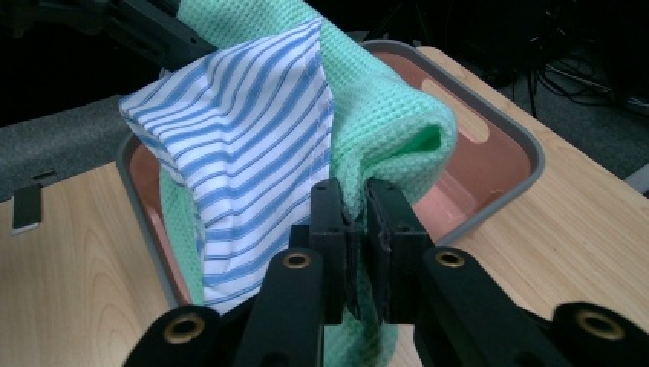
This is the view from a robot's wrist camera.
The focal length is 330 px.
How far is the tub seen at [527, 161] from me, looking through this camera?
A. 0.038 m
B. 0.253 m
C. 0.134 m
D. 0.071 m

B

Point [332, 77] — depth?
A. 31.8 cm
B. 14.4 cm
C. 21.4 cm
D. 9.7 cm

B

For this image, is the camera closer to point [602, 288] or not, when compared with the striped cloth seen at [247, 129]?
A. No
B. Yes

A

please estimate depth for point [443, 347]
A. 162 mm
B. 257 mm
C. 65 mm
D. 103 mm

C

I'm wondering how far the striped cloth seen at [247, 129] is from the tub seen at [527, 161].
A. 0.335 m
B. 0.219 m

B

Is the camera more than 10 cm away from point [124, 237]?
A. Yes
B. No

A

